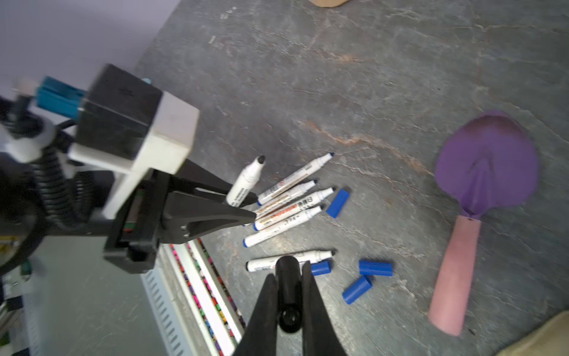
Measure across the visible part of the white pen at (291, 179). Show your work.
Real size ~ 12.0 cm
Edge pixels: (258, 201), (333, 153)
Apparent size = sqrt((333 - 258)**2 + (201 - 153)**2) = 89 px
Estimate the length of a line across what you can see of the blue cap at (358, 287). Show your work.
Real size ~ 3.6 cm
Edge pixels: (344, 299), (369, 279)
Apparent size = sqrt((369 - 344)**2 + (299 - 279)**2) = 32 px
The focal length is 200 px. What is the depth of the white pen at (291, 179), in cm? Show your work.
Depth = focal length * real size / apparent size = 200 * 12.0 / 89 = 27.0 cm
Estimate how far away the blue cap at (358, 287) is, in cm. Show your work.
Depth = focal length * real size / apparent size = 200 * 3.6 / 32 = 22.5 cm
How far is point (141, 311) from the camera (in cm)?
34.7
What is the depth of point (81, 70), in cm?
47.0
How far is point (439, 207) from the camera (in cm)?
21.5
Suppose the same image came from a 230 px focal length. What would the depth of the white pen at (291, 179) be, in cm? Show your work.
Depth = focal length * real size / apparent size = 230 * 12.0 / 89 = 31.0 cm
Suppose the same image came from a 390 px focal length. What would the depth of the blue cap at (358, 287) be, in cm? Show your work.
Depth = focal length * real size / apparent size = 390 * 3.6 / 32 = 43.9 cm
